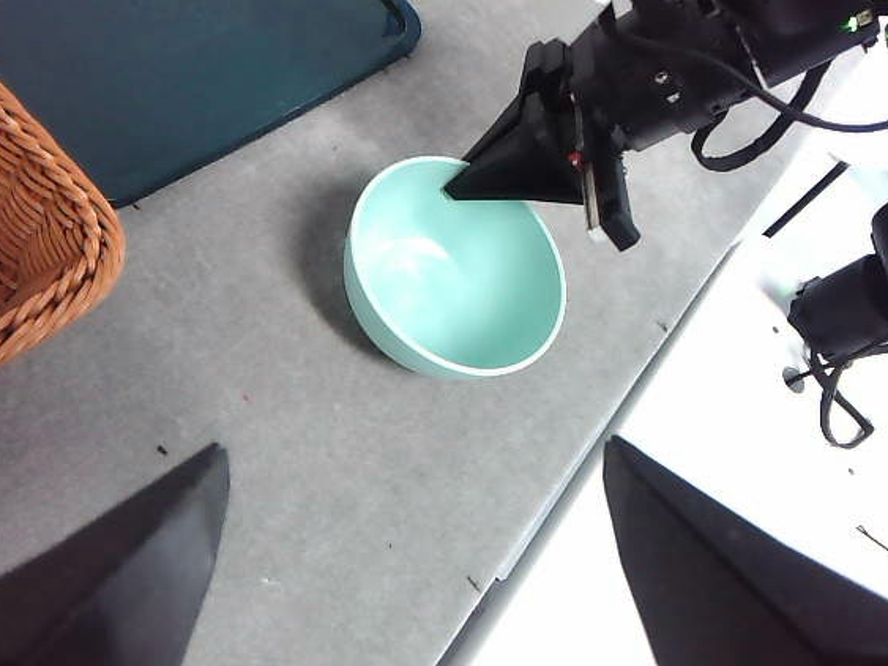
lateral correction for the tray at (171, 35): left
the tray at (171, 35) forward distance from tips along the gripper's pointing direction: 12.8 inches
